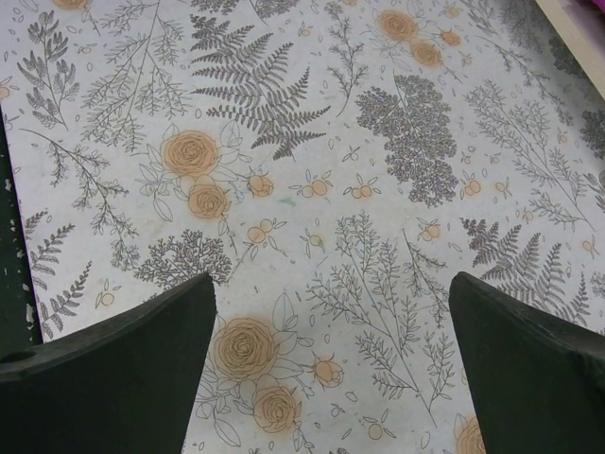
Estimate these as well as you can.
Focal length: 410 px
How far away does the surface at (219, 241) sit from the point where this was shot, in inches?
11.3 in

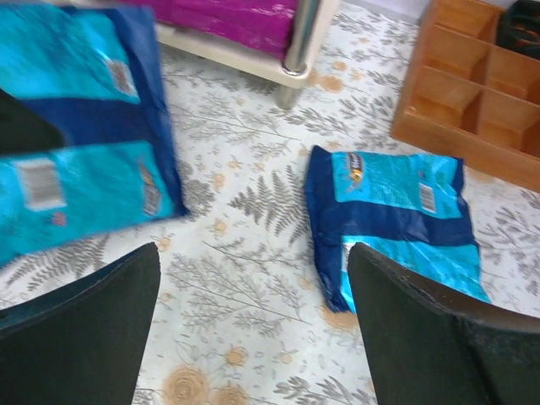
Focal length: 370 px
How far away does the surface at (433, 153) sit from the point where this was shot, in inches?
18.6 in

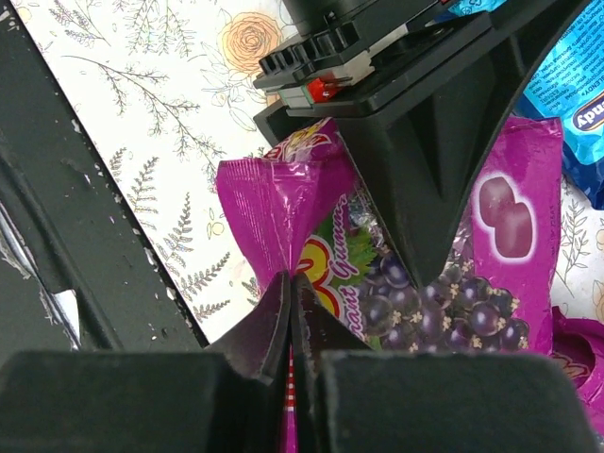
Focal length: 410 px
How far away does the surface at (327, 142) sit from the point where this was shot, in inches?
5.6 in

